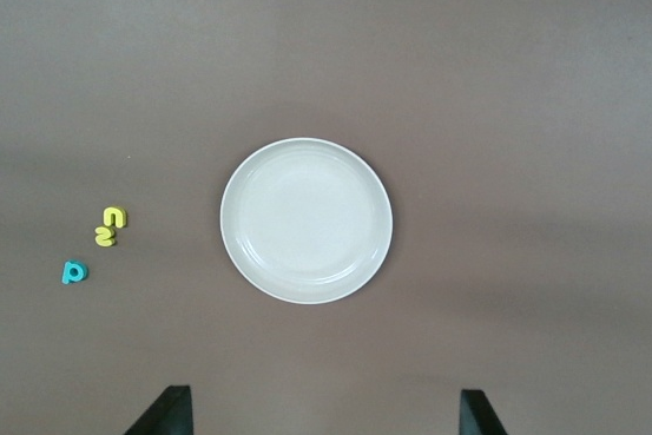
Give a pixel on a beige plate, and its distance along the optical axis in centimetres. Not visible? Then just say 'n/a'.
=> (307, 219), 54.6 centimeters
